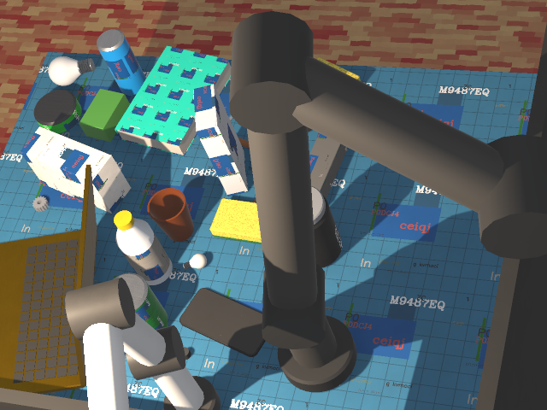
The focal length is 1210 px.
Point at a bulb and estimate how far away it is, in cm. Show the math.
Location: (68, 69)
Edges: (49, 71), (90, 71)
Size in the image = 90 - 49 = 41 px
Real size ≈ 7.7 cm
Depth = focal length · real size / size in the image = 1210 · 7.7 / 41 = 227.2 cm
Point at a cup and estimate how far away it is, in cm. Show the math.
Location: (171, 213)
Edges: (155, 193), (191, 232)
Size in the image = √((191 - 155)² + (232 - 193)²) = 53 px
Real size ≈ 9.2 cm
Depth = focal length · real size / size in the image = 1210 · 9.2 / 53 = 210.0 cm
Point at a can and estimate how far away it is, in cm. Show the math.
Location: (120, 61)
Edges: (109, 68), (133, 55)
Size in the image = √((133 - 109)² + (68 - 55)²) = 27 px
Real size ≈ 5.0 cm
Depth = focal length · real size / size in the image = 1210 · 5.0 / 27 = 224.1 cm
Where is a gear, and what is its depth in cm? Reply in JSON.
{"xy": [40, 203], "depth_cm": 216.7}
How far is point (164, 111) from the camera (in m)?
2.187
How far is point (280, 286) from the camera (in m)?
1.628
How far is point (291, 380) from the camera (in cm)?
183.7
